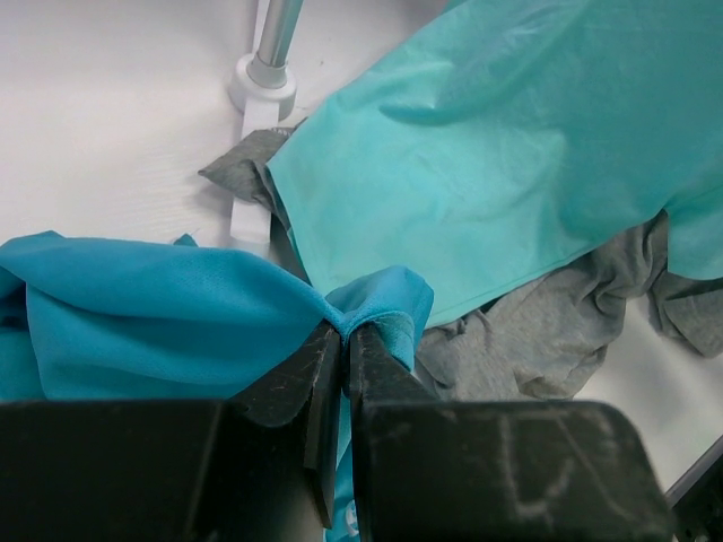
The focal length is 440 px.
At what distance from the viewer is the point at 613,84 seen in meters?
0.384

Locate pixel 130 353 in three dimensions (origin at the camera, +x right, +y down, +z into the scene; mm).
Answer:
(-104, 34, 195)

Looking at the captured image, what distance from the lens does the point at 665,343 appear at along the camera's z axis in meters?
0.462

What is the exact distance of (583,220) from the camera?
421mm

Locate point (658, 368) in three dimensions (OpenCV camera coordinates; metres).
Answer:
(0.296, 0.092, 0.441)

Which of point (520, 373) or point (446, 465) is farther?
point (520, 373)

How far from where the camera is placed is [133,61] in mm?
379

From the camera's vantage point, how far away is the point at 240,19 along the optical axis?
1.484ft

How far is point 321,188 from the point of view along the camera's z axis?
1.136ft

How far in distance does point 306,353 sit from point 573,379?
0.339 metres

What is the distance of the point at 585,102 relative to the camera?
401 mm

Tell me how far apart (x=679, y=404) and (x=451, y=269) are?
0.280 metres

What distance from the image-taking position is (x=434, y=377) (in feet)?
1.094

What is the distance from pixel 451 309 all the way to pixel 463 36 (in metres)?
0.288

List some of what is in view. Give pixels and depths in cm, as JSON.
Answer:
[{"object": "cloth", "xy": [147, 316], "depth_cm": 19.7}]

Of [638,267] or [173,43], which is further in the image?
[638,267]

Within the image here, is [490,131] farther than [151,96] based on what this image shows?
Yes

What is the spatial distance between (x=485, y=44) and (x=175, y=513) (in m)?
0.477
